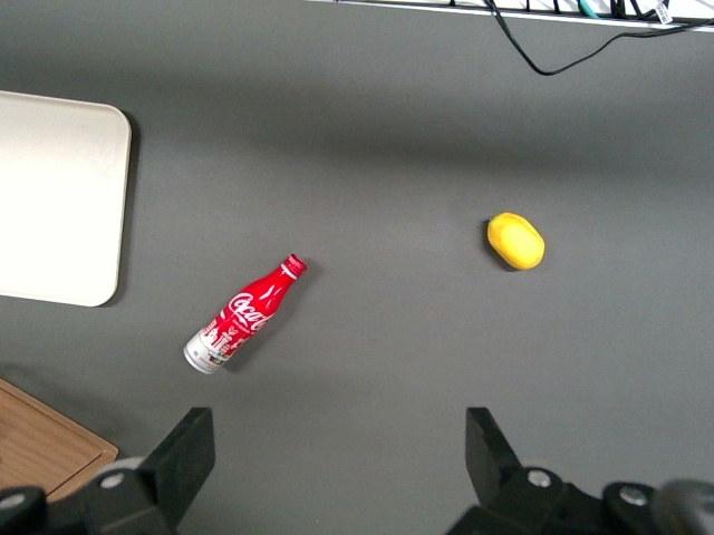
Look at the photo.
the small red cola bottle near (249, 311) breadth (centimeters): 5.1
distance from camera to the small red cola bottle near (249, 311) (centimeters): 53.9
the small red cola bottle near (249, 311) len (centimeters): 19.1
